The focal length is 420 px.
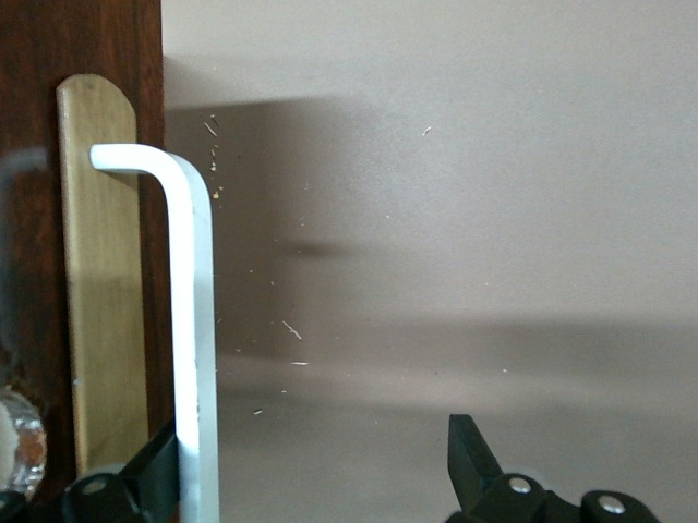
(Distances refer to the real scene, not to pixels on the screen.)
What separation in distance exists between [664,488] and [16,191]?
33.2 cm

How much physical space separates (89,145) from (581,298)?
24.5cm

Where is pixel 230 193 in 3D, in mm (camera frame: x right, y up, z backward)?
(-80, 48, -279)

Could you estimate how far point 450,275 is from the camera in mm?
254

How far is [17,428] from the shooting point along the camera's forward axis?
0.379 ft

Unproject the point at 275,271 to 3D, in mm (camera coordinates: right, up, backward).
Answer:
(-50, -4, -277)

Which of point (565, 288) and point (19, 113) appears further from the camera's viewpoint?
point (565, 288)

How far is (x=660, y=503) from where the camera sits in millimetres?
241

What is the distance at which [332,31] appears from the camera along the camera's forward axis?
25.6 centimetres

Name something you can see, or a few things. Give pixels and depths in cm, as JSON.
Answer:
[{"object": "handle bar", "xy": [194, 327], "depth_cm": 11.9}]

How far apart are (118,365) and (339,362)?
156 mm

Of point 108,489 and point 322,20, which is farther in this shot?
point 322,20

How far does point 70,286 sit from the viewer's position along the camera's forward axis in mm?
124

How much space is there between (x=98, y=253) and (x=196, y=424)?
0.199 feet

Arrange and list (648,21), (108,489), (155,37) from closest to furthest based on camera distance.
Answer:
(108,489) < (155,37) < (648,21)

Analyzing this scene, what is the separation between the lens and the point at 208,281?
0.406 ft

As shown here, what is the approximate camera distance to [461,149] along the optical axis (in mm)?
246

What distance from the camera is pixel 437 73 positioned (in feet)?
0.805
